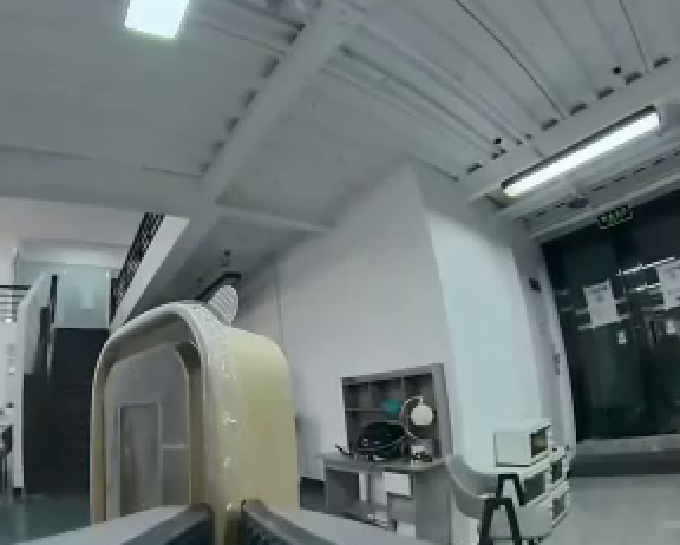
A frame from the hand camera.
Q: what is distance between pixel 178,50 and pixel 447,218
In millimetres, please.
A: Close to 2504 millimetres.
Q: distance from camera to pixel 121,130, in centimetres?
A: Estimated at 223.4 centimetres.
